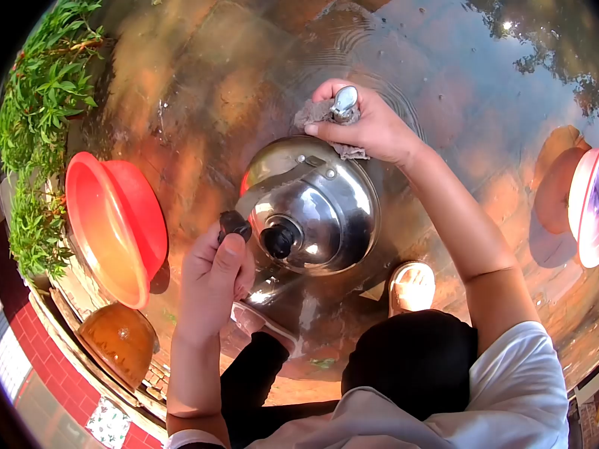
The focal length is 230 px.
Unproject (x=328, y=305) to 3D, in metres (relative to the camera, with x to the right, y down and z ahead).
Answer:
(0.079, 0.225, 0.609)

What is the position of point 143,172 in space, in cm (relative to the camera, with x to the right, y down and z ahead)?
(-48.1, -16.2, 57.3)

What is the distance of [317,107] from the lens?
0.21m

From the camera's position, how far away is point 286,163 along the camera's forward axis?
23.8 cm

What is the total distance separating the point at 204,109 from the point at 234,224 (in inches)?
16.70

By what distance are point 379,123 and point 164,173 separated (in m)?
0.58

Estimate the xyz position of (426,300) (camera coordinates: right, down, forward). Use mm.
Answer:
(306, 186, 475)

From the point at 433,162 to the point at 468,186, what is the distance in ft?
0.85

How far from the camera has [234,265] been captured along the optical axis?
0.16 metres

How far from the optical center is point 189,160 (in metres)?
0.52

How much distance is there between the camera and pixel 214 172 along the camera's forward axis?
51.8cm

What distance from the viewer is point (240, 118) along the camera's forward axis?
445 mm

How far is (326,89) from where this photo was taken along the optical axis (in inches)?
8.11

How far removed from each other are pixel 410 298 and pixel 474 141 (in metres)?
0.38

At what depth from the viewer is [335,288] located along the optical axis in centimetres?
57.1

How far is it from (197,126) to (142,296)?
48.2 centimetres

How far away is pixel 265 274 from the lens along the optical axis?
1.002ft

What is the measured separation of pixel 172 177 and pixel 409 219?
0.61 m
